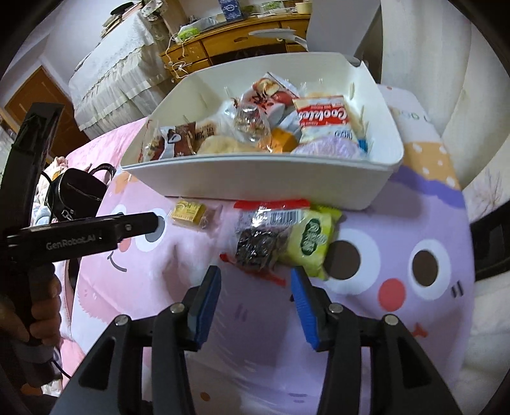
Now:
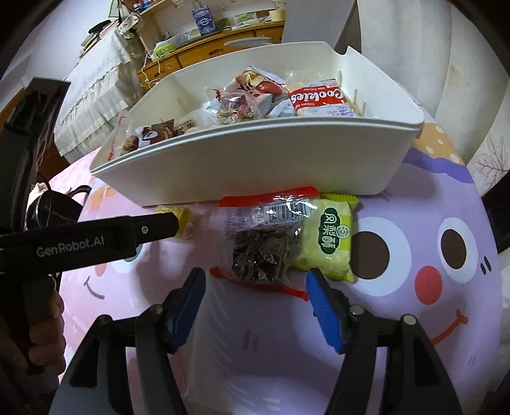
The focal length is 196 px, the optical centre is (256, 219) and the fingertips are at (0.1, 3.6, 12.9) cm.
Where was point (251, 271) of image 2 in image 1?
[248, 259]
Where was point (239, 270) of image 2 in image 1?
[239, 257]
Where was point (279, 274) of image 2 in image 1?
[266, 265]
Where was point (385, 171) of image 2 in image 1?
[367, 195]
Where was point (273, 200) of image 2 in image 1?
[273, 206]
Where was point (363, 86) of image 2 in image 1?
[369, 106]
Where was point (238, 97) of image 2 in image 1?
[252, 109]
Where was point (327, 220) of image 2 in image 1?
[310, 228]
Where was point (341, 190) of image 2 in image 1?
[329, 203]
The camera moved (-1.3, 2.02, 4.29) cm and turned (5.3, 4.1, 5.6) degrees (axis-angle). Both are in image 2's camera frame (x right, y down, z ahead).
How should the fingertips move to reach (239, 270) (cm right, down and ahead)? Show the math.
Match in image 1: (239, 257)
Lens distortion: too large to triangulate
Depth by eye ≈ 13.7 cm
Right of the camera = (x − centre x) × depth / focal length = (239 − 256) × 13.7 / 196 = -1.2 cm
Down from the camera = (y − centre y) × depth / focal length = (270 − 219) × 13.7 / 196 = 3.6 cm
From the fingertips = (right, down, depth) − fingertips = (-1.2, 3.6, 13.7) − (0.1, 3.6, 12.9) = (-1.3, 0.0, 0.8) cm
Would closing now pinch that exact spot? maybe
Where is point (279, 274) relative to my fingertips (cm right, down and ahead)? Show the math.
Match in image 1: (266, 265)
Lens distortion: small
With the camera's turn undone = (266, 265) rotated by (-5.3, -4.1, -5.6) degrees = (258, 284)
Shift in x = 258 − 279 = -21 px
Pixels from centre = 258 − 256 = 2 px
Depth = (focal length × move right − pixels from centre × move ahead) / shift = (196 × (-1.3) − 2 × 4.29) / (-21) = (-254.8 − 8.58) / (-21) = -263.38 / (-21) = 12.5 cm
Right of the camera = (x − centre x) × depth / focal length = (279 − 256) × 12.5 / 196 = 1.5 cm
Down from the camera = (y − centre y) × depth / focal length = (274 − 219) × 12.5 / 196 = 3.5 cm
From the fingertips = (right, down, depth) − fingertips = (1.5, 3.5, 12.5) − (0.1, 3.6, 12.9) = (1.4, -0.1, -0.4) cm
Would closing now pinch that exact spot? yes
